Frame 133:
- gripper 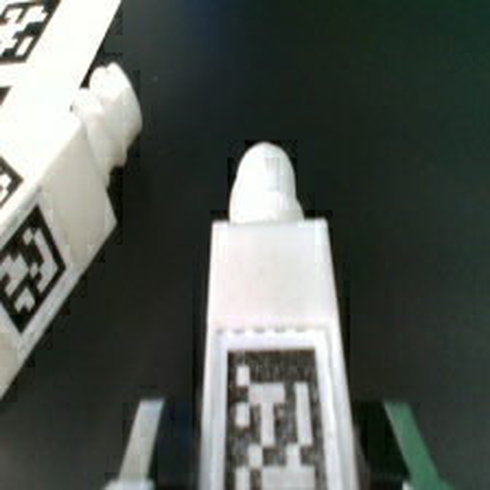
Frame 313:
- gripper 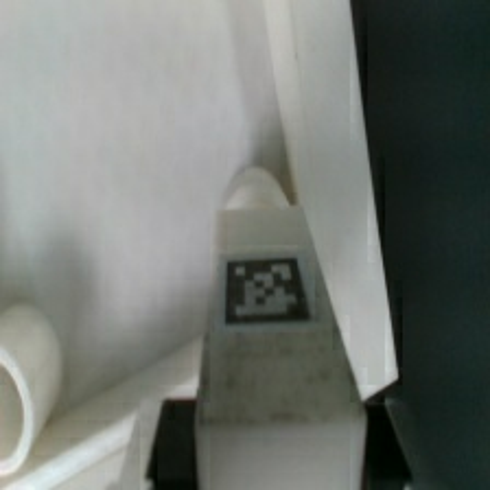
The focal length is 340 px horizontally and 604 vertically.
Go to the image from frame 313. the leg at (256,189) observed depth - 138mm
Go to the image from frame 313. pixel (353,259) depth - 133mm
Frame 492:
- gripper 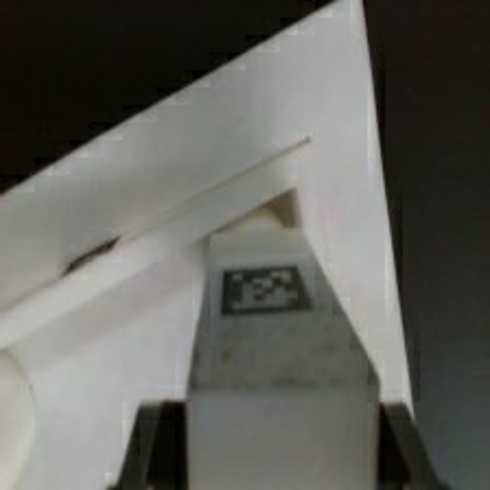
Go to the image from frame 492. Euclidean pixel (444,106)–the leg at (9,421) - 180mm
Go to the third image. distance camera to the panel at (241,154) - 110mm
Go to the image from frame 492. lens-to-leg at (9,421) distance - 137mm
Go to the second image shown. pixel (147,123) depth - 150mm
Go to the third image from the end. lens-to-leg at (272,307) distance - 71mm
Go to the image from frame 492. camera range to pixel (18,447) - 139mm
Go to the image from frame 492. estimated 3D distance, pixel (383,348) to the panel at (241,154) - 59mm
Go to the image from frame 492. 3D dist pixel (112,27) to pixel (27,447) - 101mm
